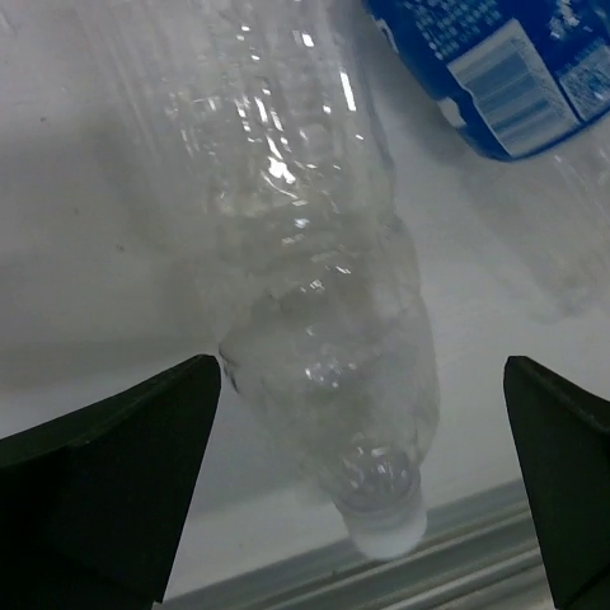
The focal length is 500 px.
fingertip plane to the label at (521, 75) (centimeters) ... 5
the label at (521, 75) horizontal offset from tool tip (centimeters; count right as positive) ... 4
